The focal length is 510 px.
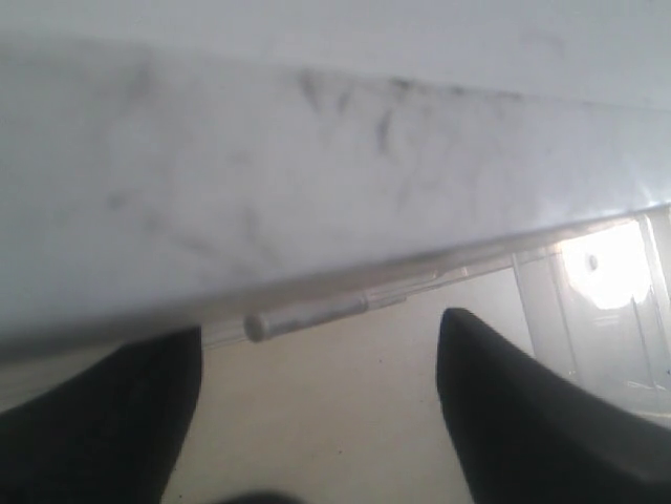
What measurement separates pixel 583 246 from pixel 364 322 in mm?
333

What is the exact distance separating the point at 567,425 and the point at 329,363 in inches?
10.42

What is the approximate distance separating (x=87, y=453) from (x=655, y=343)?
2.179 ft

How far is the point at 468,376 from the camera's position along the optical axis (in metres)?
0.102

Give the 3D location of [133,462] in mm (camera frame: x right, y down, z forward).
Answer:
(-31, 36, 81)

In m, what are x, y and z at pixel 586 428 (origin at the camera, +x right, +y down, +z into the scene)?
(0.033, 0.026, 0.069)

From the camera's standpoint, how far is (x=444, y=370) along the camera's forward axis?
0.391 ft

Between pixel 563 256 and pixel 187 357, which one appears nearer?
pixel 187 357

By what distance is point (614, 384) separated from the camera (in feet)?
1.677

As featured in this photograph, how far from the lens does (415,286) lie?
383mm

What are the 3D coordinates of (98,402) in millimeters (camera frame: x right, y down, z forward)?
(-33, 24, 73)

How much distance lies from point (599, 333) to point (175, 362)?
20.58 inches

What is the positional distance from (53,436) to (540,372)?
0.237 feet

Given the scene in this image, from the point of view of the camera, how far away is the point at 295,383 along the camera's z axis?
30.7cm

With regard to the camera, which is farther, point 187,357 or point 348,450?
point 348,450

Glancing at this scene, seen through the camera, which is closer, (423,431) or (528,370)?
(528,370)

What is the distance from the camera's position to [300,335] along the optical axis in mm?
321

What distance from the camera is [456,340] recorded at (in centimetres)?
10.8

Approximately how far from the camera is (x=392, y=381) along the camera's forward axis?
0.350 m

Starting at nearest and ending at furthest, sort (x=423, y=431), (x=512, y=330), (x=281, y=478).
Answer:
1. (x=281, y=478)
2. (x=423, y=431)
3. (x=512, y=330)

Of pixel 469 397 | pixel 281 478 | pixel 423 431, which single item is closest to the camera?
pixel 469 397

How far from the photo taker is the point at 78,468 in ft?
0.200

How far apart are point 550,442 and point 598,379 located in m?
0.495
